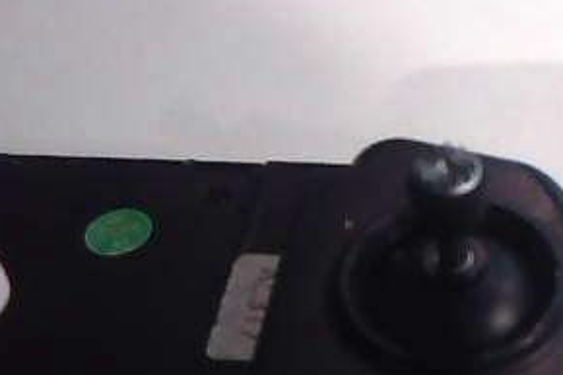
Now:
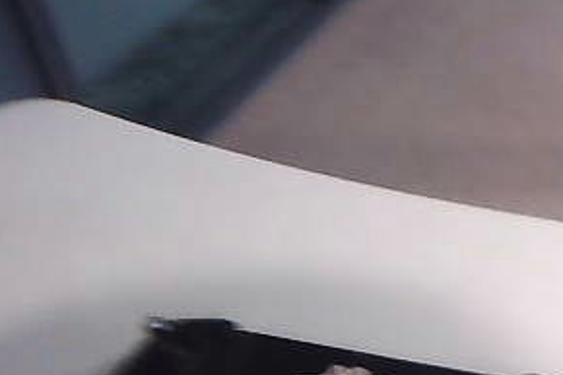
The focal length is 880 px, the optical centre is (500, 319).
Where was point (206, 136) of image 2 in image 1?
out of view
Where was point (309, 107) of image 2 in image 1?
out of view
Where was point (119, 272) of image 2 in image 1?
out of view
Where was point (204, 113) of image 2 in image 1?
out of view
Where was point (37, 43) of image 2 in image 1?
out of view
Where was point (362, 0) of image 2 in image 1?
out of view
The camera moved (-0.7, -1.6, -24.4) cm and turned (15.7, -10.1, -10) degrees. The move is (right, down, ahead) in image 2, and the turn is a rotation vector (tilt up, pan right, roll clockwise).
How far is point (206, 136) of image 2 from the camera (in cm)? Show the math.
Same point in image 1: out of view, so can't triangulate
Depth by eye: about 206.3 cm
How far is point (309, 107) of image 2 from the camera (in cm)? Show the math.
Same point in image 1: out of view, so can't triangulate
Depth by eye: about 217.9 cm
